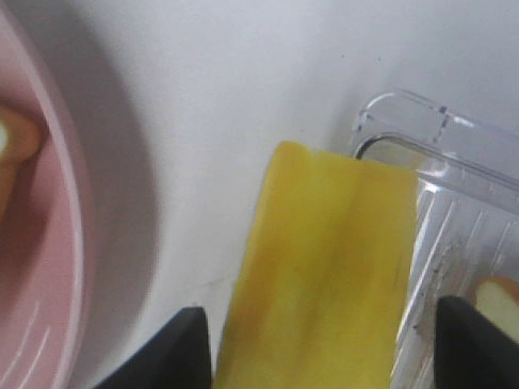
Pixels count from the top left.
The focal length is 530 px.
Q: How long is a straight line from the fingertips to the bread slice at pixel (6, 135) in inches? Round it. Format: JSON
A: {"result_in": 4}
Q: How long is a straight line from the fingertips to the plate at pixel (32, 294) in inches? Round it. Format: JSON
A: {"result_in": 4}
